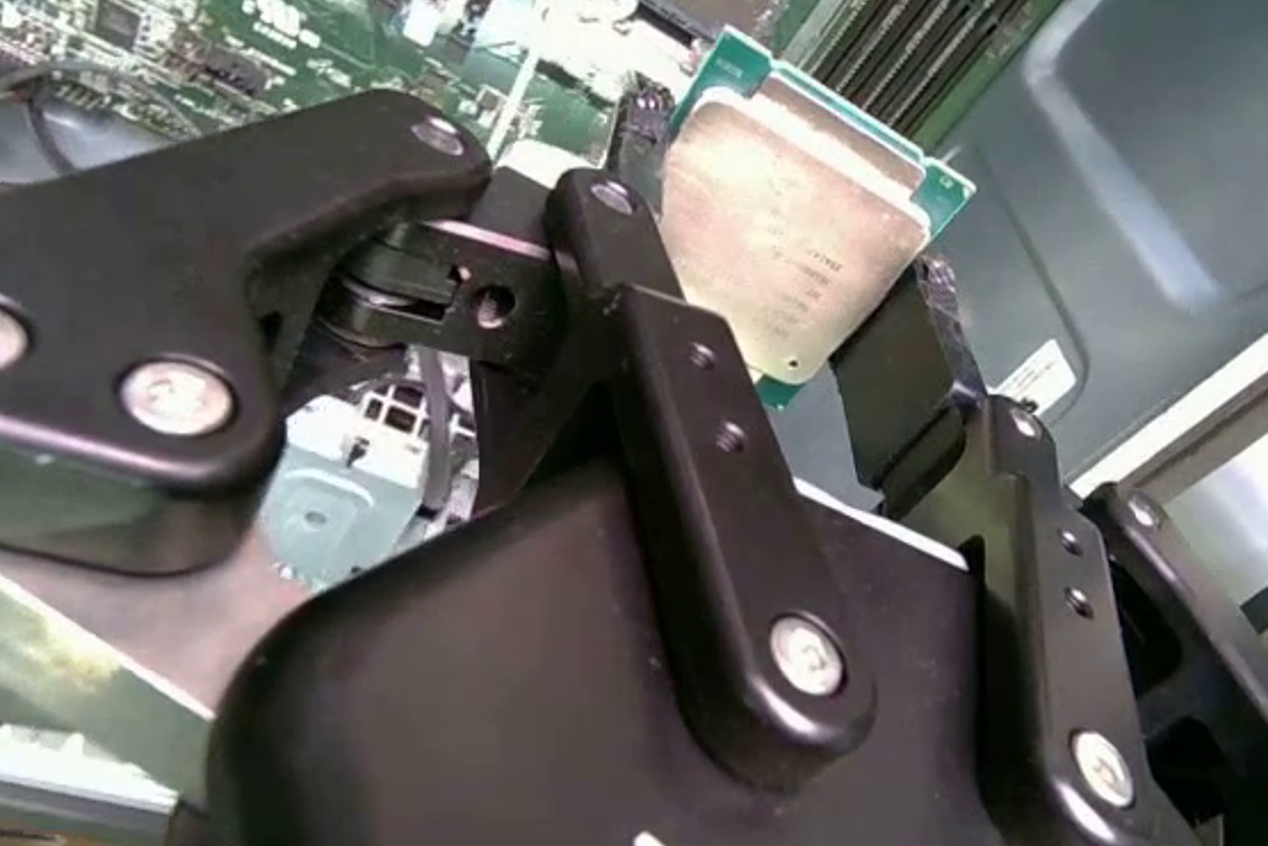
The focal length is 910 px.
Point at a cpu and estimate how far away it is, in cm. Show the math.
Position in the image: (819, 213)
Endpoints: (669, 153), (878, 299)
Size in the image = √((878 - 669)² + (299 - 153)²) = 255 px
Real size ≈ 4.3 cm
Distance = focal length × real size / size in the image = 910 × 4.3 / 255 = 15.3 cm
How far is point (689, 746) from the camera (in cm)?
6.6
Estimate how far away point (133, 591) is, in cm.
6.2
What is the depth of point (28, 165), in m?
0.27
